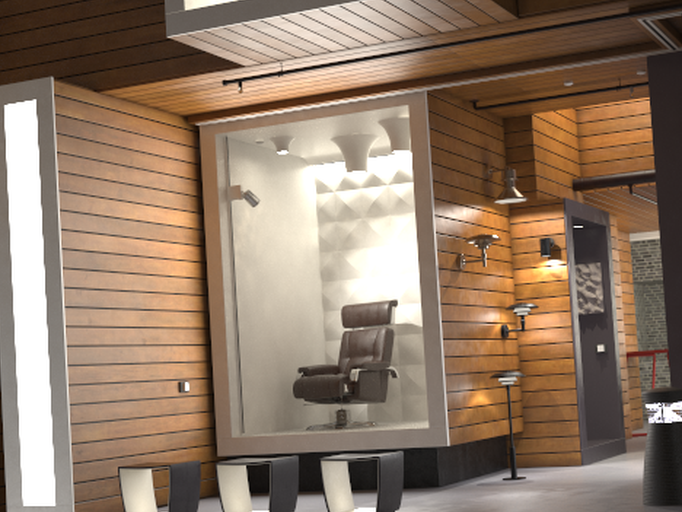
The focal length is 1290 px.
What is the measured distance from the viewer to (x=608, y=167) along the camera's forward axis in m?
12.3

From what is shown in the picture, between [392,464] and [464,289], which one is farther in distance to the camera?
[464,289]

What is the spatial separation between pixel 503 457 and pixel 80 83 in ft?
15.2

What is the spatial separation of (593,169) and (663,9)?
4652 millimetres

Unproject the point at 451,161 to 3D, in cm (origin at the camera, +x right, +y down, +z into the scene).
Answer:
(87, -74, 1015)

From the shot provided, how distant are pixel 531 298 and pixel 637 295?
8.41 m

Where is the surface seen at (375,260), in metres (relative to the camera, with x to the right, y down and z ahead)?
(0.31, 0.04, 11.76)

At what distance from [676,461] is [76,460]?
4.09m

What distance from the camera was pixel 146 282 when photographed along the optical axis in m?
9.92

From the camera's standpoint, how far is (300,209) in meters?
11.8

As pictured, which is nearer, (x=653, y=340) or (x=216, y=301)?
(x=216, y=301)

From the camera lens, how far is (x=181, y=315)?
10.3m

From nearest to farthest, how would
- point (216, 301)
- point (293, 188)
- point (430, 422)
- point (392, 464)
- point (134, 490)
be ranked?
point (392, 464) < point (134, 490) < point (430, 422) < point (216, 301) < point (293, 188)

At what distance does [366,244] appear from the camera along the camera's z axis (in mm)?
11833

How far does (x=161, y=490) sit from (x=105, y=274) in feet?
5.54

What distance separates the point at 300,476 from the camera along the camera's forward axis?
1032 centimetres

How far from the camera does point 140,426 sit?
9667mm

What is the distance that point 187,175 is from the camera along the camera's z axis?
10558mm

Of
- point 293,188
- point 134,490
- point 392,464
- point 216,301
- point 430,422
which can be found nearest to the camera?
point 392,464

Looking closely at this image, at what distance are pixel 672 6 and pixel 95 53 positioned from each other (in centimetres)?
424

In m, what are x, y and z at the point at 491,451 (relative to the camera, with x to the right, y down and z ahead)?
(1.27, 1.65, 10.82)

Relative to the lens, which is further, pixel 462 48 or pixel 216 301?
pixel 216 301

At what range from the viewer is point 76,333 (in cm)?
914
